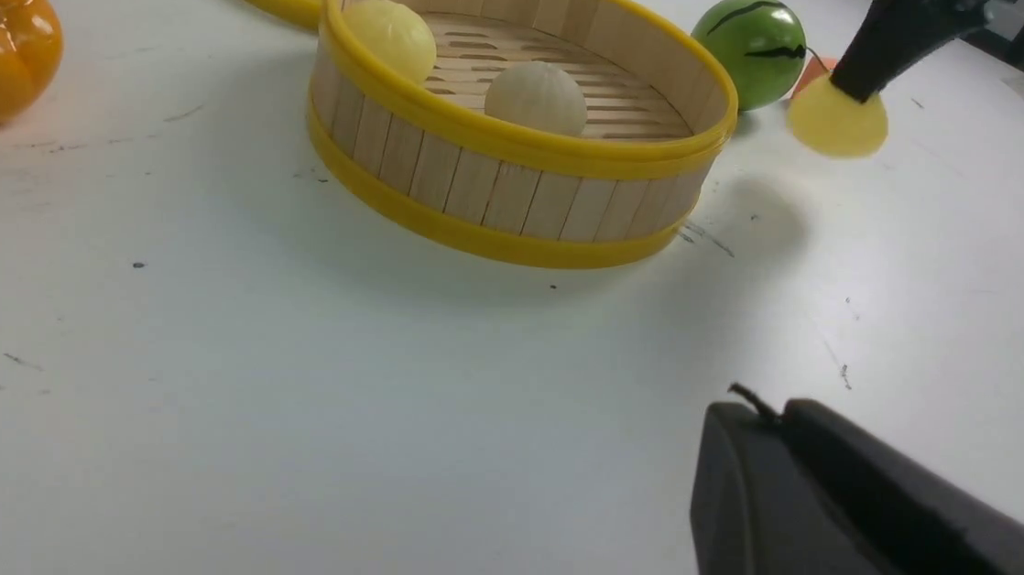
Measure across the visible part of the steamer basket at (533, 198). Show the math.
Physical size ≈ 19.6 cm
Edges: (318, 47), (705, 176)
Size in the image = √((705 - 318)² + (176 - 47)²) = 408 px
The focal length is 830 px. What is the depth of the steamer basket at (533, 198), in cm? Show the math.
Depth = focal length × physical size / size in the image = 830 × 19.6 / 408 = 39.9 cm
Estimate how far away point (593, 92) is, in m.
0.49
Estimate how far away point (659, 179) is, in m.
0.38
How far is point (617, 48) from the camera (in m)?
0.52
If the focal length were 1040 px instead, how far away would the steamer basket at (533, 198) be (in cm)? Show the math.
Depth = focal length × physical size / size in the image = 1040 × 19.6 / 408 = 50.0 cm
